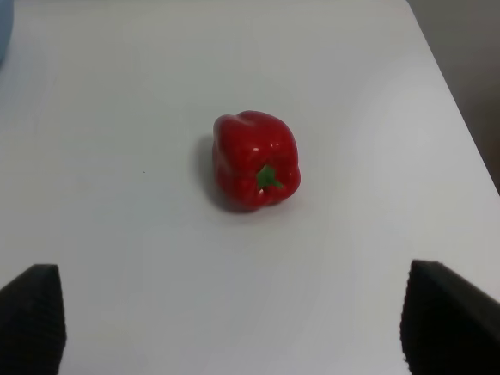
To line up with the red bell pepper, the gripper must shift right.
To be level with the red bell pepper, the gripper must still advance 30.3 centimeters.
